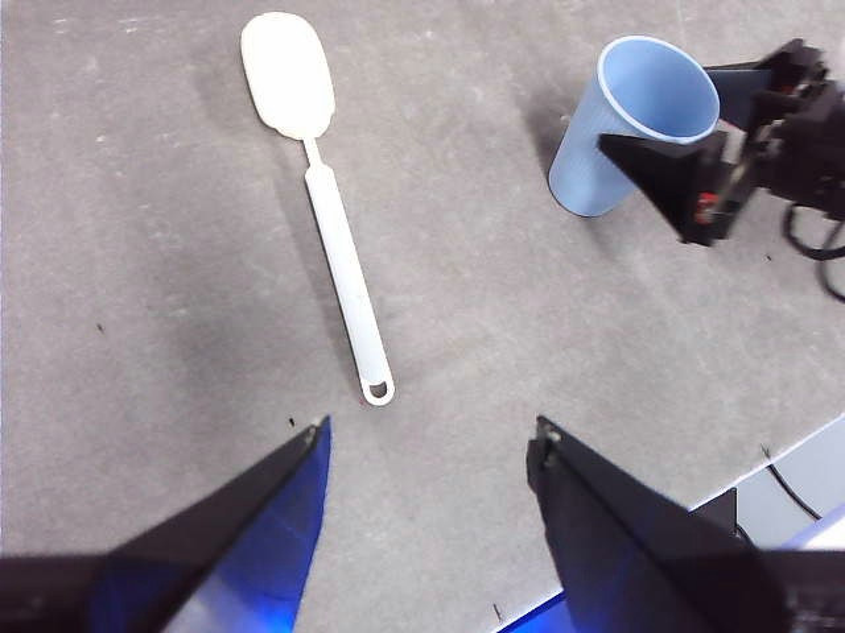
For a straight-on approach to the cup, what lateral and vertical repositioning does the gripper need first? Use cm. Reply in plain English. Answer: The horizontal and vertical correction to target the cup is 15.1 cm to the right and 7.2 cm up.
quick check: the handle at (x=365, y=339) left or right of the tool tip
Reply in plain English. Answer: To bring the tool in line with the handle, nudge it left.
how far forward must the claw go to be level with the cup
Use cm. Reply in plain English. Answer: Projected onto the approach axis, the distance from the fingertips to the cup comes to 34.3 cm.
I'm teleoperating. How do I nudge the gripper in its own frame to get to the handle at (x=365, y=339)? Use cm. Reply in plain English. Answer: The fingertips will meet the handle at (x=365, y=339) after a gripper-frame move of 4.3 cm to the left, 7.2 cm down and 23.7 cm forward.
